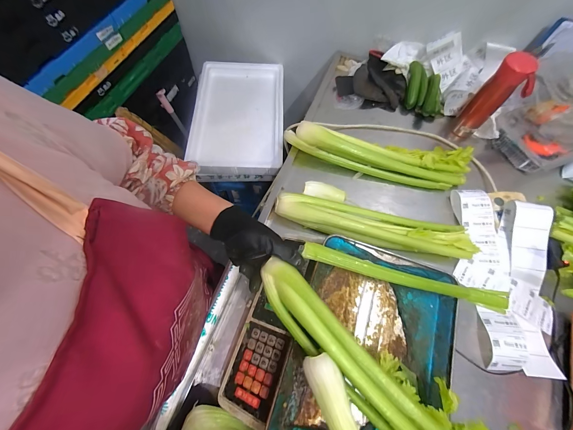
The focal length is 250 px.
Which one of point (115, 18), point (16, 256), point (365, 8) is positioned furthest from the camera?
point (365, 8)

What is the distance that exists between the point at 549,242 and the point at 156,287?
72.0 cm

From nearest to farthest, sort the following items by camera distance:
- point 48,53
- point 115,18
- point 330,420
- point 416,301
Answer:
1. point 330,420
2. point 416,301
3. point 48,53
4. point 115,18

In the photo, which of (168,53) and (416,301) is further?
(168,53)

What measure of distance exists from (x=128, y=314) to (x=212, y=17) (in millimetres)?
1225

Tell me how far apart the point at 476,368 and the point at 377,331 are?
0.24 meters

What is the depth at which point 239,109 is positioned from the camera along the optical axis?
0.86m

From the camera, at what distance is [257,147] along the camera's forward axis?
31.36 inches

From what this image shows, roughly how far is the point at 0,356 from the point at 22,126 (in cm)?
15.5

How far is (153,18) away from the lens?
0.80m

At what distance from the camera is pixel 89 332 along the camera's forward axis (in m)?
0.18

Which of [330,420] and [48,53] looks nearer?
[330,420]

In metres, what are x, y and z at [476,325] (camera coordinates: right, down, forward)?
(0.396, 0.229, 0.522)

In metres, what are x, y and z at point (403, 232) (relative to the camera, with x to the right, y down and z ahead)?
(0.250, 0.036, 0.538)

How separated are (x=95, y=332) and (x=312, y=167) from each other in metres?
0.55

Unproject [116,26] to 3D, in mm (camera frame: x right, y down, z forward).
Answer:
(-475, -526, 703)

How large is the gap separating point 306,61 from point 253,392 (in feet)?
4.40

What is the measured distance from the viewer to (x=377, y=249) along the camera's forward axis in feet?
1.46

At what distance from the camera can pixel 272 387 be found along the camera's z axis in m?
0.39

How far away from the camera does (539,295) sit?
1.703 feet

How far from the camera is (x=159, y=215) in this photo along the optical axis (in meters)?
0.26

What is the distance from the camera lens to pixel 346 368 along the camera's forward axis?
0.33 meters

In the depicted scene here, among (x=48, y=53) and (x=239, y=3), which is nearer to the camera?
(x=48, y=53)
